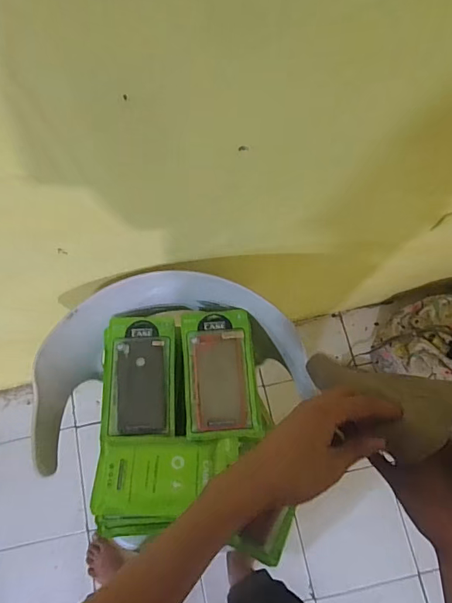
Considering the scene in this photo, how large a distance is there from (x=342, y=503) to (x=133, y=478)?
76.5cm

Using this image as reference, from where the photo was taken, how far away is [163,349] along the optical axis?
748 mm

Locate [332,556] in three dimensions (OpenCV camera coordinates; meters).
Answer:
(0.288, 0.687, 1.185)

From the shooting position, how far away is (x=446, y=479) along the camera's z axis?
0.42 meters

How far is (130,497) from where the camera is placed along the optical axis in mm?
628

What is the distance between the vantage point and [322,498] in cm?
121.7

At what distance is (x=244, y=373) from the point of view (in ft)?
2.31

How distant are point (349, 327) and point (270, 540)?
2.531 ft

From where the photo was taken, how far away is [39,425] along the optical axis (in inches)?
28.29

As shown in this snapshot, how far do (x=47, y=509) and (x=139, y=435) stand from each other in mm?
831

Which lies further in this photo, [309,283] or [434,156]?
[309,283]

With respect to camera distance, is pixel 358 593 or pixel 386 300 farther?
pixel 386 300

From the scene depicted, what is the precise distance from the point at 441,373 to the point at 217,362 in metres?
0.72

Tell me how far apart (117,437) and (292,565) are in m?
0.84

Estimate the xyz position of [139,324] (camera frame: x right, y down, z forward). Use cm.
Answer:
(-15.1, 4.1, 77.1)

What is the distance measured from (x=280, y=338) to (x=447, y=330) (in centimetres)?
65.0

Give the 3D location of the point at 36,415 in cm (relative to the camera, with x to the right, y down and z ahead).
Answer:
(-30.7, 18.5, 71.4)

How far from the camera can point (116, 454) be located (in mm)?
660

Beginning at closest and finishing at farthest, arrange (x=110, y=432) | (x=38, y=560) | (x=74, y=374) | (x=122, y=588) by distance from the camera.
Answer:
1. (x=122, y=588)
2. (x=110, y=432)
3. (x=74, y=374)
4. (x=38, y=560)

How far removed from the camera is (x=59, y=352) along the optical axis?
72.1 centimetres

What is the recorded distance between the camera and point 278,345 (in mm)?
741

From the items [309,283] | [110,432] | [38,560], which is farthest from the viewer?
[38,560]

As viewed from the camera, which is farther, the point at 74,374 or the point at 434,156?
the point at 74,374
